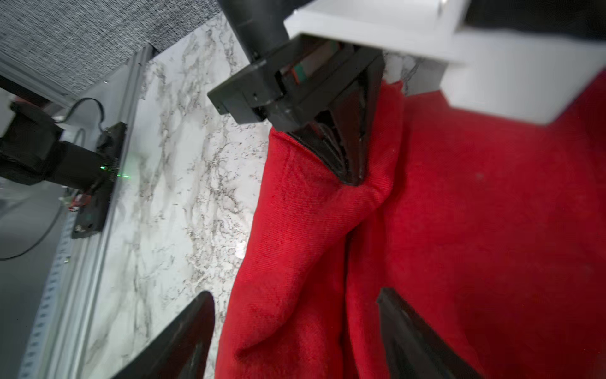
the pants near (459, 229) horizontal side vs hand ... Right.
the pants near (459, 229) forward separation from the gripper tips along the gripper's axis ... 1.9 inches.
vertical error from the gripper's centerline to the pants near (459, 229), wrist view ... Up by 0.1 inches.
